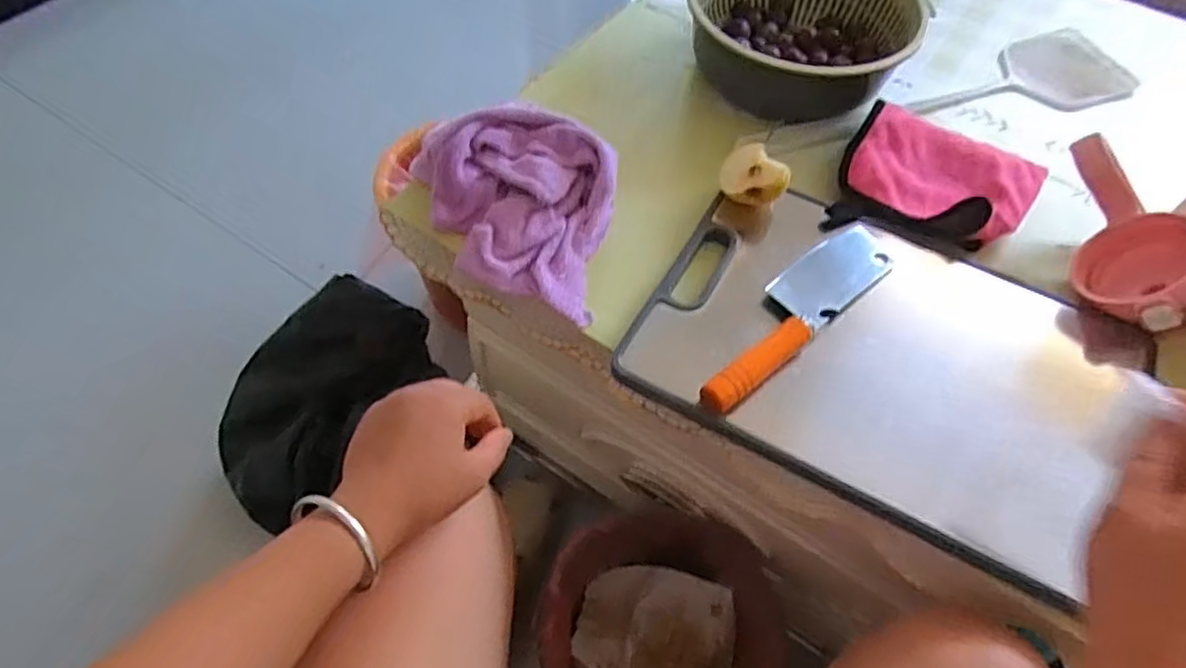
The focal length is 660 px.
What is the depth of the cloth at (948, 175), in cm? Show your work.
Endpoints: (841, 158), (1015, 230)
Physical size ~ 16.6 cm
Size in the image = sqrt((1015 - 841)**2 + (230 - 158)**2) = 188 px
Depth = focal length * physical size / size in the image = 660 * 16.6 / 188 = 58.3 cm
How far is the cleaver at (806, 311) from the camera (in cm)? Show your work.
Endpoints: (698, 396), (875, 237)
Physical size ~ 17.9 cm
Size in the image = sqrt((875 - 698)**2 + (396 - 237)**2) = 238 px
Depth = focal length * physical size / size in the image = 660 * 17.9 / 238 = 49.6 cm
